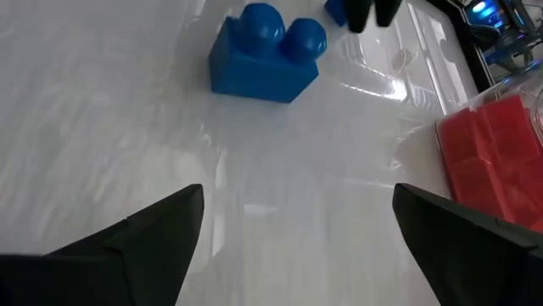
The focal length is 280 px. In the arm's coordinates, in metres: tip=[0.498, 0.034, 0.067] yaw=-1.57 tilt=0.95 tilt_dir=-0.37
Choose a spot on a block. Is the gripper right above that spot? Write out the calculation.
Block: pixel (264, 55)
Spot straight below the gripper: (238, 231)
Error right in the image ≈ -0.008 m, after correcting for the viewing angle (in raw pixels, the point is right of the landing spot)
Error up in the image ≈ 0.090 m
Image right, in the arm's axes = (cos(yaw), sin(yaw)) = (cos(-1.57), sin(-1.57)) = (0.001, -1.000)
Image up, in the arm's axes = (-sin(yaw), cos(yaw)) = (1.000, 0.001)
Move = error right × image right + error up × image up = -0.008 × (0.001, -1.000) + 0.090 × (1.000, 0.001) = (0.090, 0.008) m
Target = tip + move = (0.498, 0.034) + (0.090, 0.008) = (0.588, 0.042) m
Distance to move = √(0.090² + 0.008²) = 0.090 m
Lined up (within 0.02 m)? 0.090 ≥ 0.02, so no
